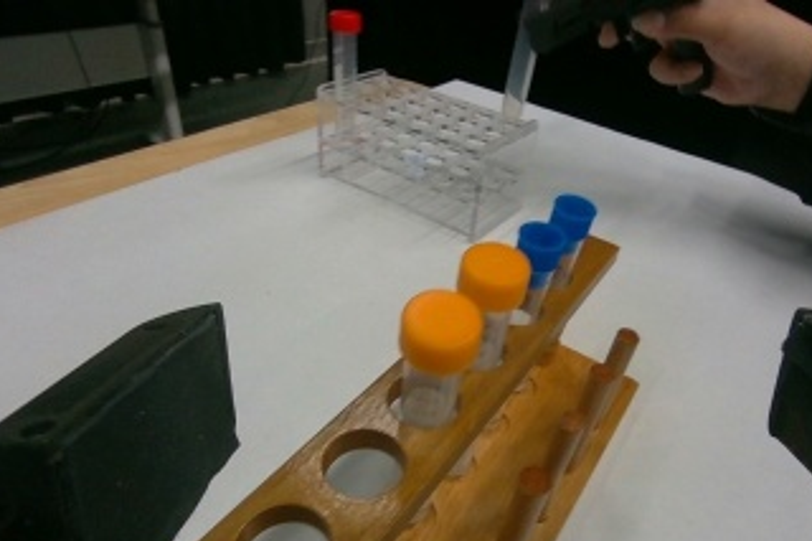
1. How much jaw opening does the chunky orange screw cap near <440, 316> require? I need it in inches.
0.8 in
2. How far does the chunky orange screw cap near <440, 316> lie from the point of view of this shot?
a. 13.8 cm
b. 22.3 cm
a.
